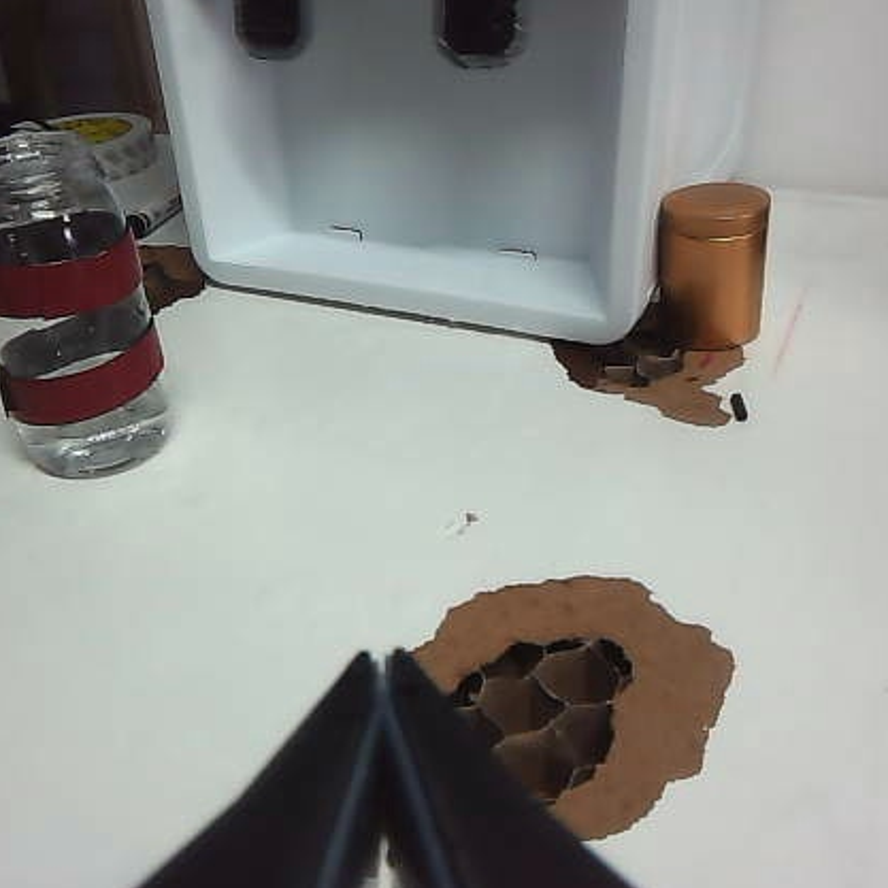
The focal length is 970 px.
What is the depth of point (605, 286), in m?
0.451
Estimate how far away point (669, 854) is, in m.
0.245
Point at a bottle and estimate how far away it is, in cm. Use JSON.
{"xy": [50, 254], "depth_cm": 34.9}
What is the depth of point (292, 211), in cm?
56.1
